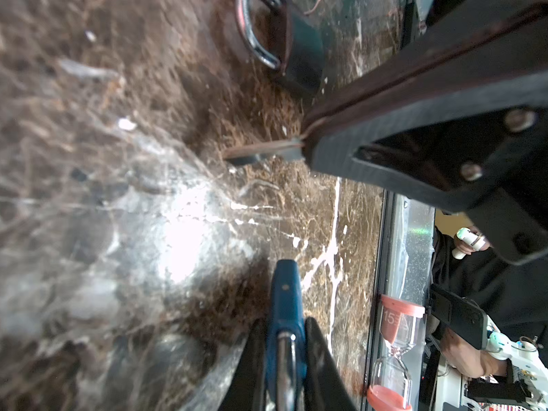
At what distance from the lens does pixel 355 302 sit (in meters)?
0.21

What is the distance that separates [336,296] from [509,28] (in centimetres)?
16.0

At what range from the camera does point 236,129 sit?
0.296 feet

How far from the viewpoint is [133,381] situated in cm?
7.0

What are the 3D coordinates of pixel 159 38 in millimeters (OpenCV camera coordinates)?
(-33, -45, 67)

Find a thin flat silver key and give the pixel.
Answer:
[262,152]

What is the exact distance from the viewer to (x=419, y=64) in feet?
0.21

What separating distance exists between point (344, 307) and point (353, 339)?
1.80 inches

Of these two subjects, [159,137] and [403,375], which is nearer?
[159,137]

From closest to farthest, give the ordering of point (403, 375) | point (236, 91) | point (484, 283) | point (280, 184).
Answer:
point (236, 91), point (280, 184), point (403, 375), point (484, 283)

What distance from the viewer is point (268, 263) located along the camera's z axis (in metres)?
0.11

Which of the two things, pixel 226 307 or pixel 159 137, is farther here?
pixel 226 307

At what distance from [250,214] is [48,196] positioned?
0.06m

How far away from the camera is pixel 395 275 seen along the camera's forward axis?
0.31 metres

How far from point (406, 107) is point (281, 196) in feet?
0.22

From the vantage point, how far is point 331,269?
16.5 cm

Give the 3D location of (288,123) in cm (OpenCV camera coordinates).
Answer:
(0.7, -3.9, 11.4)

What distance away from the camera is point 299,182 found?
0.411 feet
